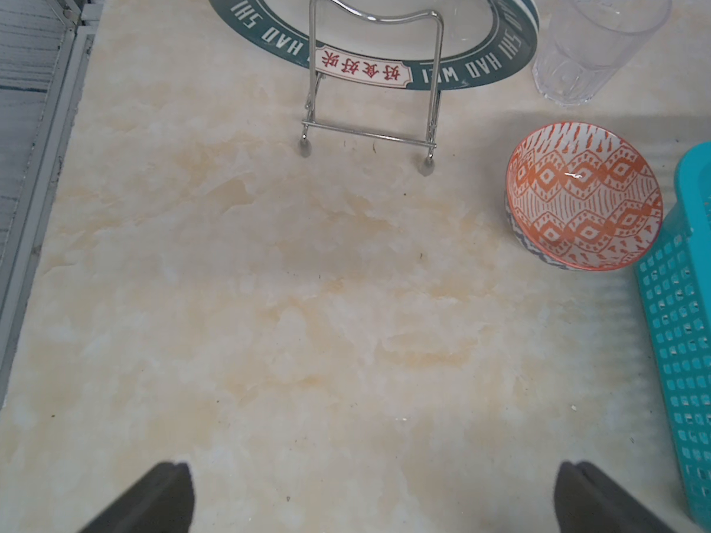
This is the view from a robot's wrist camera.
[request] What's the spacing between the jaw tips and the orange-patterned bowl, in millimeters?
[reply] Around 319mm to the orange-patterned bowl.
